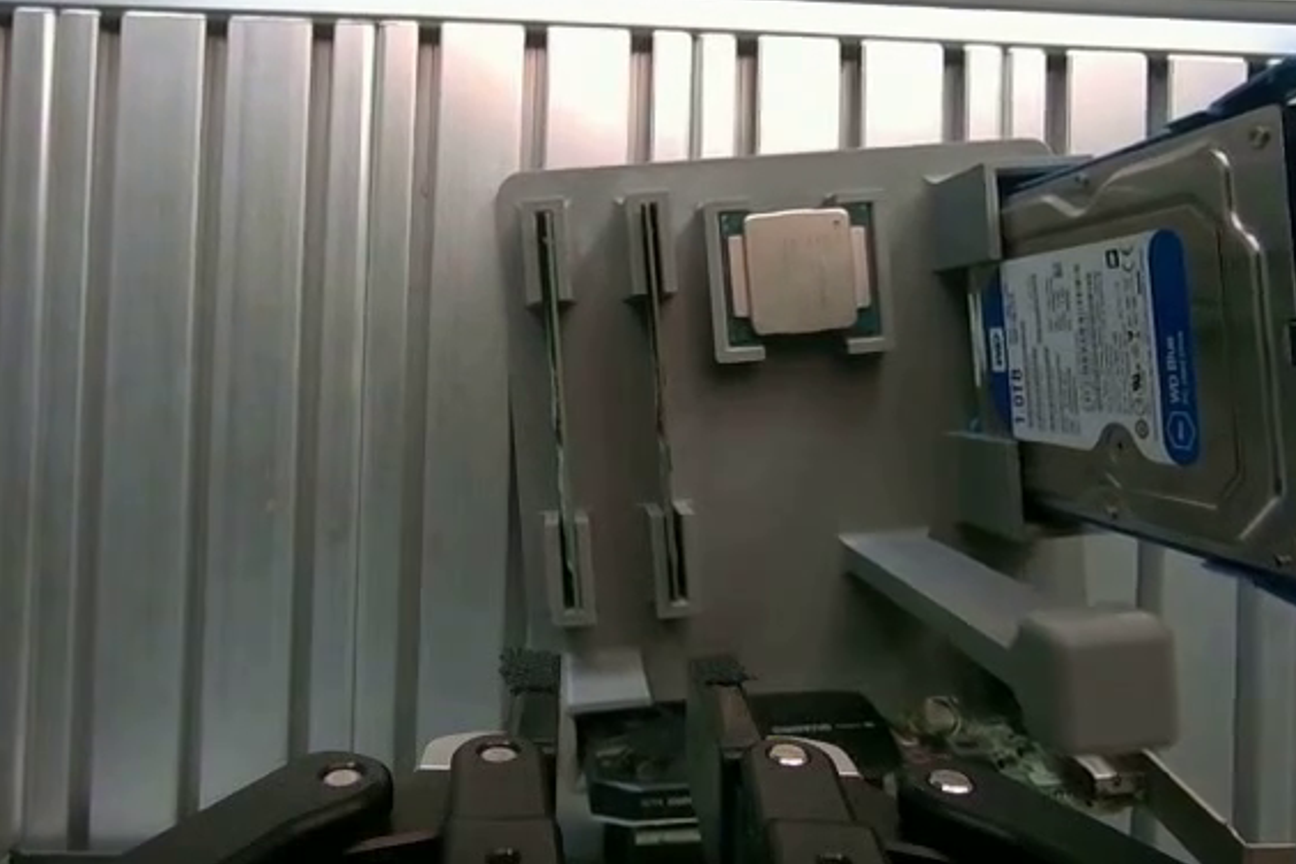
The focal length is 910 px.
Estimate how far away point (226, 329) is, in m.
0.332
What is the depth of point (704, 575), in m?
0.329
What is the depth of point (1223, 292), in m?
0.205
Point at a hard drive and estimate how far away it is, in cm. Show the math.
Position in the image: (1140, 325)
Edge pixels: (1144, 145), (1144, 536)
Size in pixels = 536 − 145 = 391 px
Physical size ≈ 10.3 cm
Depth = focal length × physical size / size in pixels = 910 × 10.3 / 391 = 24.0 cm
